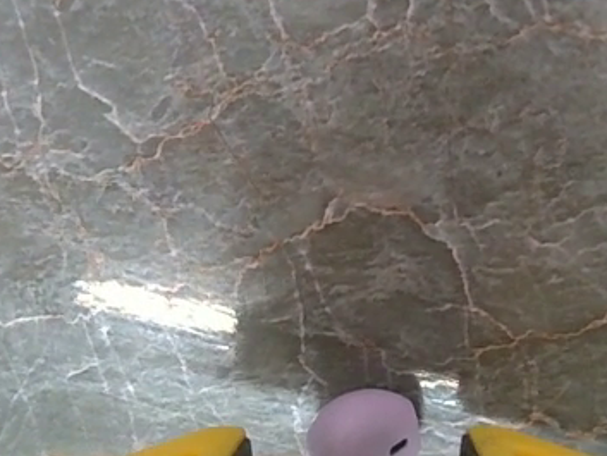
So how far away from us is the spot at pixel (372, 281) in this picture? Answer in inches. 3.9
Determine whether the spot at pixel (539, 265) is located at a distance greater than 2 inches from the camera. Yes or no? Yes
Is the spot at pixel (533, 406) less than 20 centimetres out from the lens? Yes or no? Yes
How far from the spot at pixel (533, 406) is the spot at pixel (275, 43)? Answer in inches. 2.6
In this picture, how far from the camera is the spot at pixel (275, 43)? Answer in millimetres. 92
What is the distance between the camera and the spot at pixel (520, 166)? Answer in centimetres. 8.9
